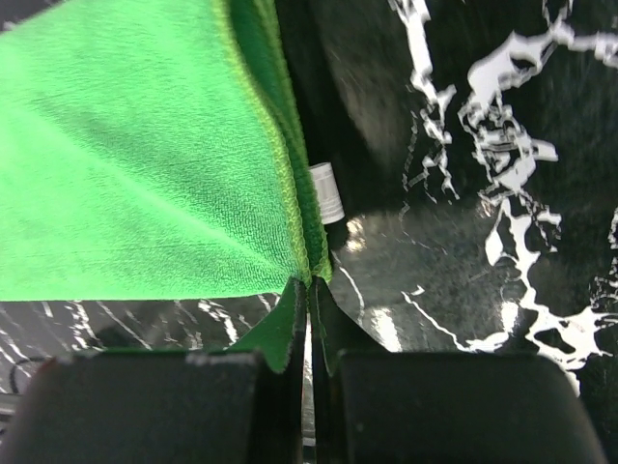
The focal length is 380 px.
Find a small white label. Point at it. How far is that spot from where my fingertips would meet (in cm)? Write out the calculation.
Where the fingertips would meet: at (308, 285), depth ≈ 14.9 cm
Small white label: at (331, 208), depth ≈ 16.2 cm
Forward = object depth - fingertip depth = 16.2 - 14.9 = 1.3 cm
Right of the fingertips ≈ 1.0 cm
Down from the fingertips ≈ -3.1 cm
Distance = √(forward² + right² + down²) = √(1.3² + 1.0² + (-3.1)²) = 3.5 cm
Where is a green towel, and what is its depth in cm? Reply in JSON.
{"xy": [155, 178], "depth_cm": 16.8}
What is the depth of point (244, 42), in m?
0.14
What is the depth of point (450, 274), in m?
0.17
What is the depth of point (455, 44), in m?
0.12
